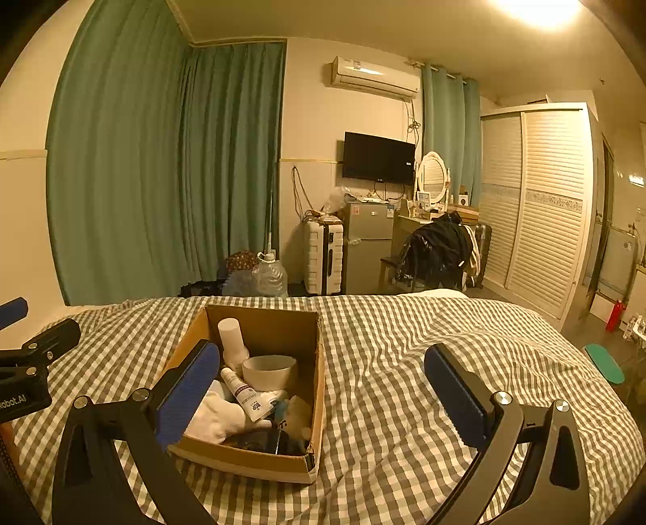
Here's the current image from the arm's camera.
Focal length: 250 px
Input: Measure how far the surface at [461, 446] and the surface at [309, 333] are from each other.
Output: 26.6 centimetres
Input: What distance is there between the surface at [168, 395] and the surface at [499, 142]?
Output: 313.9 centimetres
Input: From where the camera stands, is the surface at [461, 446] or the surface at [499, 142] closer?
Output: the surface at [461, 446]
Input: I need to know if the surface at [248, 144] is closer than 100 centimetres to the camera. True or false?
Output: false
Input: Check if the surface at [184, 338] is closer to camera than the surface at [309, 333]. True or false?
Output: true
